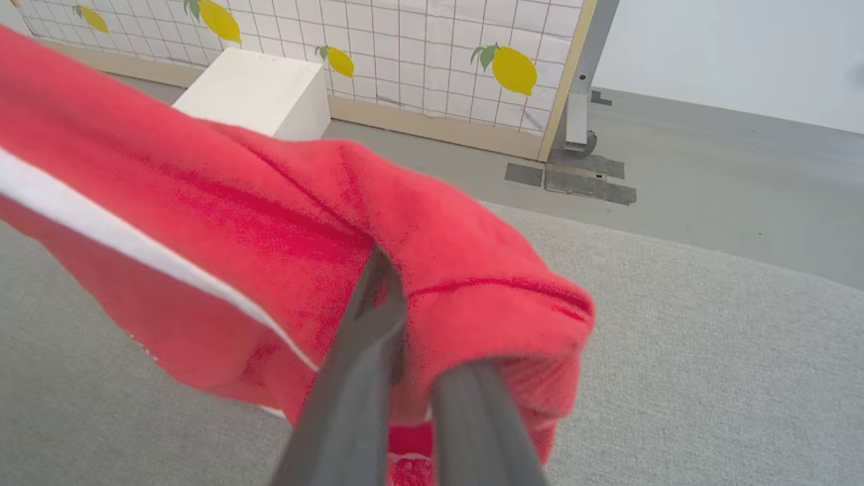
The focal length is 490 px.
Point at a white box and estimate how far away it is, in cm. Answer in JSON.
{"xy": [256, 92], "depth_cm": 92.7}
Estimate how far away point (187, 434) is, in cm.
32.4
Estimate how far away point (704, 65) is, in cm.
92.5
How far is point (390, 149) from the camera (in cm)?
101.2
